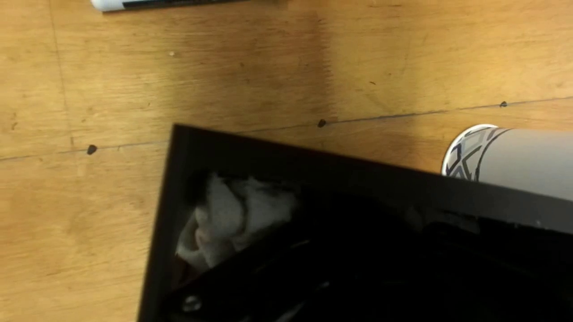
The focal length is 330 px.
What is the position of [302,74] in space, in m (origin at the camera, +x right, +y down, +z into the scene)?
(0.010, -0.060, 0.223)

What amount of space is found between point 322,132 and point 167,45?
0.11 m

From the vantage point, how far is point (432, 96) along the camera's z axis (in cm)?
24.0

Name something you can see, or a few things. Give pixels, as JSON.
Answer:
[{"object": "towel", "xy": [269, 207]}]

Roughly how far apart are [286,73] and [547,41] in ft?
0.68

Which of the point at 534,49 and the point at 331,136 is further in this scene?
the point at 534,49

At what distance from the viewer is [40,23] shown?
0.19 meters

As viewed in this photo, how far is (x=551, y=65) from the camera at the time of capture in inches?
10.11

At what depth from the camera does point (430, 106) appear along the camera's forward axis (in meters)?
0.24

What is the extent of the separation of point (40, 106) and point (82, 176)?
0.156 ft

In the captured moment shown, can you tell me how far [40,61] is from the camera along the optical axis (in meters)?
0.19

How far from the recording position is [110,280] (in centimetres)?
20.5

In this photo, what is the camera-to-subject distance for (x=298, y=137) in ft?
0.73

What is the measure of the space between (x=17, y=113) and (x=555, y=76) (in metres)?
0.38

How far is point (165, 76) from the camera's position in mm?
207

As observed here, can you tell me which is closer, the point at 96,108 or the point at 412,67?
the point at 96,108

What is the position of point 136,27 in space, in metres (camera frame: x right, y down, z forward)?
(-0.093, -0.084, 0.203)
